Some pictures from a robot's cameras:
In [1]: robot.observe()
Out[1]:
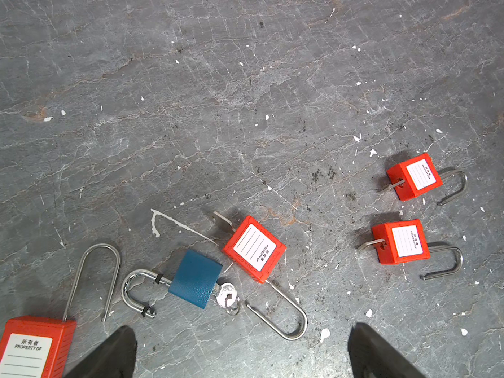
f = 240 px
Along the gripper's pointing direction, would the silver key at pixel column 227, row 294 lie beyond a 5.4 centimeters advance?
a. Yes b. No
a
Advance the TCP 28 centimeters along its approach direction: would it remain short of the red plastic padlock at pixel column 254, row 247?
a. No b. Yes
a
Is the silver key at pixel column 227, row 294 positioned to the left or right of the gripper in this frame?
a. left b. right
a
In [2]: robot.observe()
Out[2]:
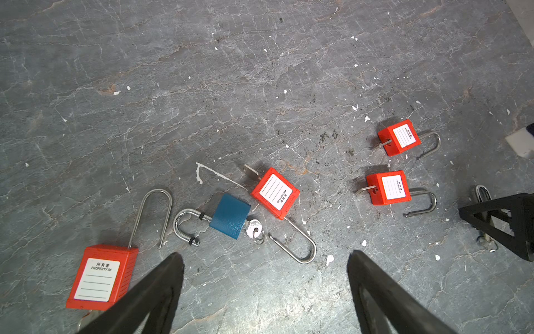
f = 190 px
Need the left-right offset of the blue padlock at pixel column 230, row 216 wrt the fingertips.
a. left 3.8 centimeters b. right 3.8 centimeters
a
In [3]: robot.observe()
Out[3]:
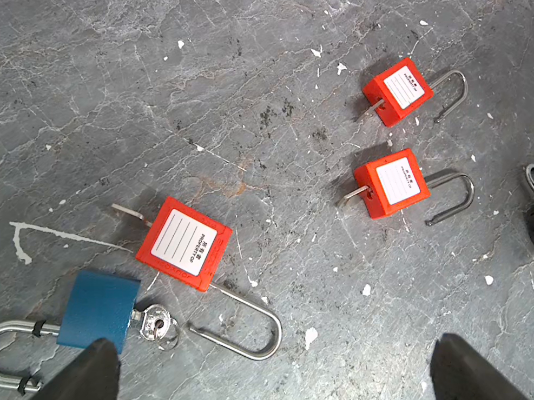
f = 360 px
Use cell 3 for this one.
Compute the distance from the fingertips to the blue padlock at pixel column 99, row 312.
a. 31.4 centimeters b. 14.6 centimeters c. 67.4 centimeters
b
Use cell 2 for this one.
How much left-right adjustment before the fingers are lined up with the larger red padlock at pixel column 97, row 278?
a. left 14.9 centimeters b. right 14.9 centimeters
a
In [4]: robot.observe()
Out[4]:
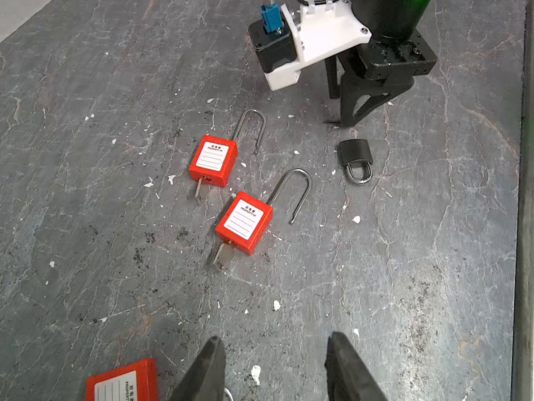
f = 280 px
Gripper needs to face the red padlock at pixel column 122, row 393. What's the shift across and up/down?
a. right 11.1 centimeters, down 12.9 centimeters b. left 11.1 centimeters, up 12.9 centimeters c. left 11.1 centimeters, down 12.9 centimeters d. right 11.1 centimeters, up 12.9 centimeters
c
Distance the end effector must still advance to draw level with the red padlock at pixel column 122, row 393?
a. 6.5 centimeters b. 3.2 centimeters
a
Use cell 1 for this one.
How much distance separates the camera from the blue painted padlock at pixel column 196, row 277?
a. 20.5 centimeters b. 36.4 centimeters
a
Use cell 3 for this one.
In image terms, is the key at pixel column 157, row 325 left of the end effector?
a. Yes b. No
a
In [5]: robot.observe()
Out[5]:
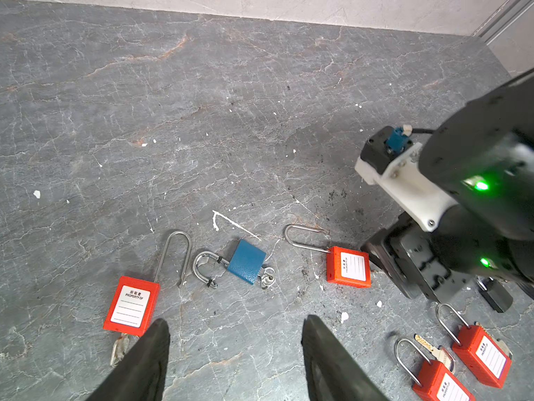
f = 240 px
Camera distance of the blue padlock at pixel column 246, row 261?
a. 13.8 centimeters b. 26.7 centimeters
b
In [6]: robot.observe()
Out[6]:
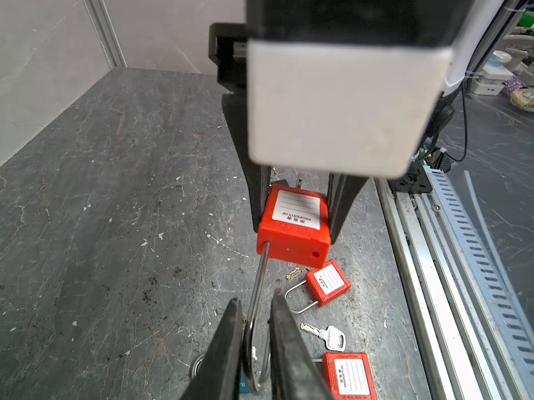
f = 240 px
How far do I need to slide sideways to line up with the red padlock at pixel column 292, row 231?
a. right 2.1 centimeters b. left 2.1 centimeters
a
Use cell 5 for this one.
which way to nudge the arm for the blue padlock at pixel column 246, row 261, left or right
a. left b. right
b
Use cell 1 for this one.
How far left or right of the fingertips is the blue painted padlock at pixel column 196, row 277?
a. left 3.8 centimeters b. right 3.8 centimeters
a
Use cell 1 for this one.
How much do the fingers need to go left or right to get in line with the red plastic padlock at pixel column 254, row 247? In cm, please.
right 1.2 centimeters
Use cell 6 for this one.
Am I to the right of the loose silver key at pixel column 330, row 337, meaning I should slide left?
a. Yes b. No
b
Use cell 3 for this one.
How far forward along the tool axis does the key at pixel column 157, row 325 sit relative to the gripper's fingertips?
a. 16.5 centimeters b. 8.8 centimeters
b
